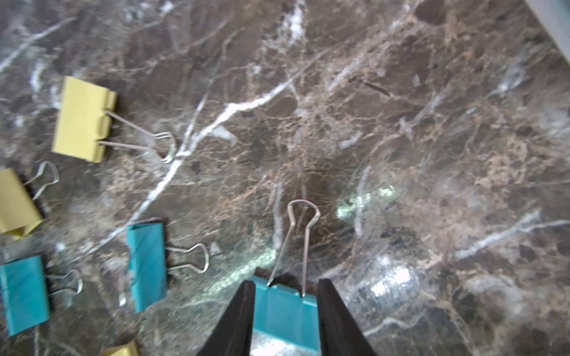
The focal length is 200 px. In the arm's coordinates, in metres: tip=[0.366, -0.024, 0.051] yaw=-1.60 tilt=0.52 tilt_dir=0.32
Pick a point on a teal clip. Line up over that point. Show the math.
Teal clip: pixel (285, 311)
Spot straight below the gripper: (295, 260)
Error right in the image ≈ -0.004 m
Error up in the image ≈ -0.025 m
Image right, in the arm's axes = (cos(yaw), sin(yaw)) = (cos(-1.60), sin(-1.60)) = (-0.029, -1.000)
Image up, in the arm's axes = (-sin(yaw), cos(yaw)) = (1.000, -0.029)
Move = error right × image right + error up × image up = -0.004 × (-0.029, -1.000) + (-0.025) × (1.000, -0.029) = (-0.025, 0.005) m
New position = tip + move = (0.366, -0.024) + (-0.025, 0.005) = (0.341, -0.019) m
Length of the move = √((-0.025)² + 0.005²) = 0.025 m
Lined up before the move (within 0.02 m)? 0.025 ≥ 0.02, so no
